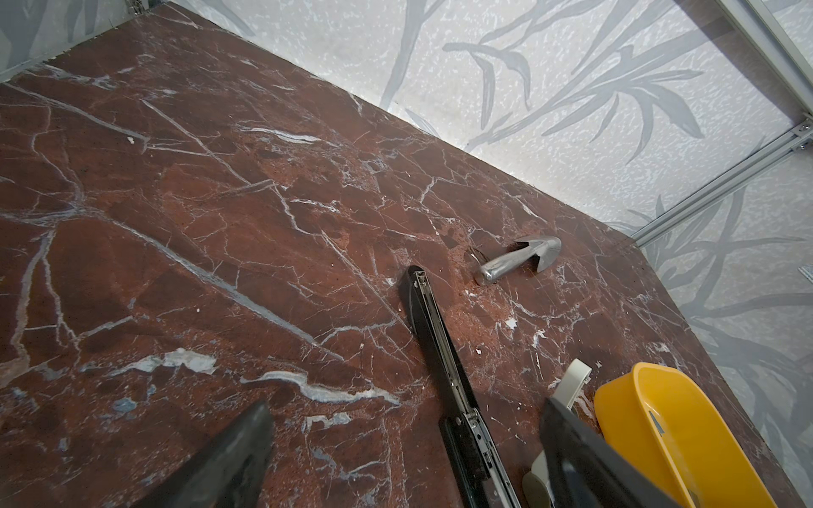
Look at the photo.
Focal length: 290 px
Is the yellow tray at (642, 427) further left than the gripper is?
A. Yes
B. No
B
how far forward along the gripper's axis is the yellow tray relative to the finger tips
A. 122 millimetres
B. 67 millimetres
A
